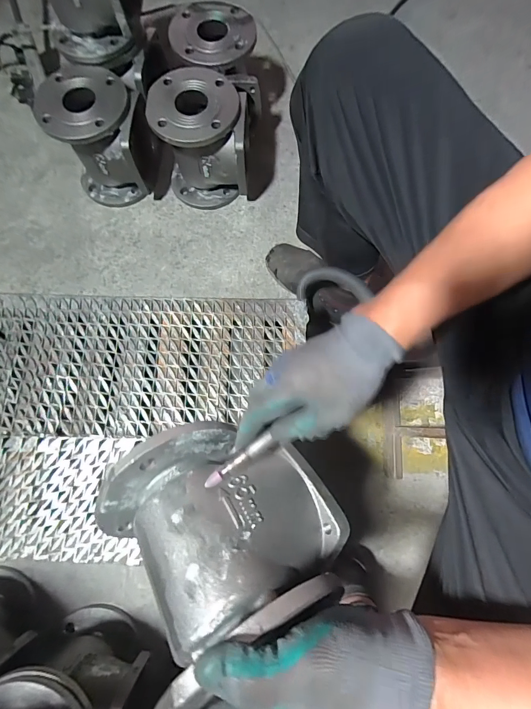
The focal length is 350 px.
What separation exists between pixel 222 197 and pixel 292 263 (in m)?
0.244

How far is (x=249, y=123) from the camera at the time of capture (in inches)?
30.78

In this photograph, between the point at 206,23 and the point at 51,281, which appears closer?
the point at 206,23

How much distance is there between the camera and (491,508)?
339 millimetres

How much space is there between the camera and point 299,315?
0.560 m

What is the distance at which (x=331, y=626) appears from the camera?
225 millimetres

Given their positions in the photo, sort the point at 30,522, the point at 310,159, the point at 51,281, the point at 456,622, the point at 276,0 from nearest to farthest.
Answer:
1. the point at 456,622
2. the point at 310,159
3. the point at 30,522
4. the point at 51,281
5. the point at 276,0

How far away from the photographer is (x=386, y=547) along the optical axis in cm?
65.6

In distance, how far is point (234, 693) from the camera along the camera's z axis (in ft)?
0.658

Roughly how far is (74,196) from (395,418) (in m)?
0.880

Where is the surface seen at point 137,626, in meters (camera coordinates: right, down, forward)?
(-0.219, 0.464, 0.599)

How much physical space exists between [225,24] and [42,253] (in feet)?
1.965

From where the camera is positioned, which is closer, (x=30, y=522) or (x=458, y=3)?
(x=30, y=522)

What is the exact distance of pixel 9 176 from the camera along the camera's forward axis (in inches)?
32.88

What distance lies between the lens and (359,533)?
0.656m

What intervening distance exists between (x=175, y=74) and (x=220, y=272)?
1.205ft

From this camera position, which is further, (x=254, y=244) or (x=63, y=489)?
(x=254, y=244)

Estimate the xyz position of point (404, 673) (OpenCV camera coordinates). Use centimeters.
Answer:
(8.5, 19.4, 21.4)

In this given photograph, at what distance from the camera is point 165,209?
2.673 feet

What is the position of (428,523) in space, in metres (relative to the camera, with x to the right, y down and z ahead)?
(0.306, 0.317, 0.661)

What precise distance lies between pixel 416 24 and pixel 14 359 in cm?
122.2

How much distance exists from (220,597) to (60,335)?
1.515 feet

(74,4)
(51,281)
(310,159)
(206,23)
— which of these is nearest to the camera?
(310,159)
